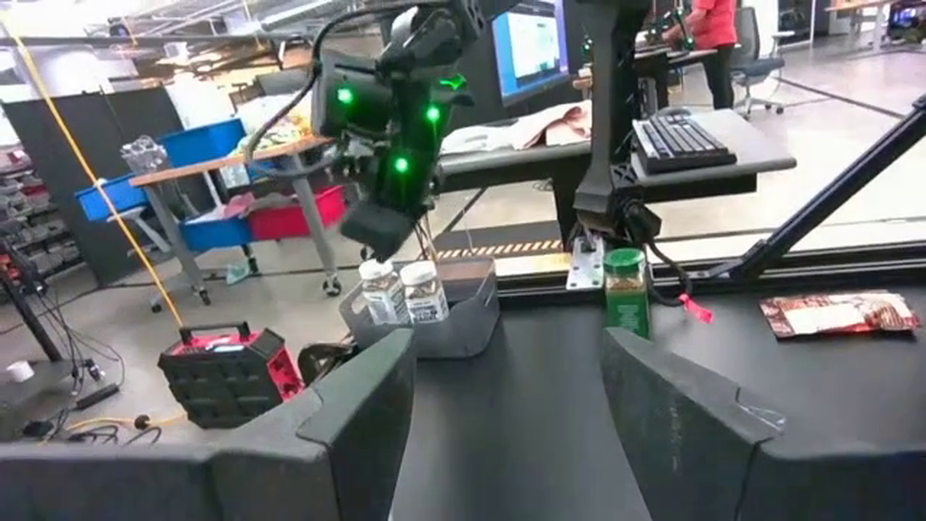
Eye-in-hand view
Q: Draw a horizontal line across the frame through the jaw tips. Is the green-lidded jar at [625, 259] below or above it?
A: Above
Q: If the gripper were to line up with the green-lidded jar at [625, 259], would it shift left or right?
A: Right
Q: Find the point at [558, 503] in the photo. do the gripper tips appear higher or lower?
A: Higher
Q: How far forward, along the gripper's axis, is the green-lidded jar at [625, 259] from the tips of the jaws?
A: 14.9 inches
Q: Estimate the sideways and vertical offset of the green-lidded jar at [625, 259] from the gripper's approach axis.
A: Right 6.2 inches; down 4.4 inches
